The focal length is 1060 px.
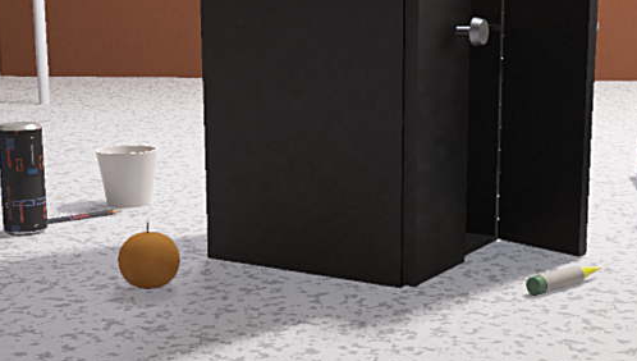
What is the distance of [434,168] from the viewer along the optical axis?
1053mm

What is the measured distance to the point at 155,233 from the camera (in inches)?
41.18

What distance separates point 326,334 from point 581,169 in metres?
0.39

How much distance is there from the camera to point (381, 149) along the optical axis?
1034mm

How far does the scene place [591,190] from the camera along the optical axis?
1.57 metres

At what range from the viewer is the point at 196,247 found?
4.013 feet

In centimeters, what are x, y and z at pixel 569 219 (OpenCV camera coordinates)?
(27.7, 4.3, 116.0)

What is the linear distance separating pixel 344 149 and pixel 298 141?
0.06 meters

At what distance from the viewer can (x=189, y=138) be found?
2.16 m

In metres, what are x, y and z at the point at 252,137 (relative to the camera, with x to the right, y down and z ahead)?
(-0.069, -0.045, 1.115)

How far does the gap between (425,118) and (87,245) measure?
1.480ft

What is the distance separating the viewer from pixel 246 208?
113.4cm

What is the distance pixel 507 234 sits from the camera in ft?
4.04

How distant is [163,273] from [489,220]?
414 mm

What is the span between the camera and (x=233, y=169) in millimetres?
1135

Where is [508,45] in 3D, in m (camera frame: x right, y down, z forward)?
(0.215, -0.153, 1.199)
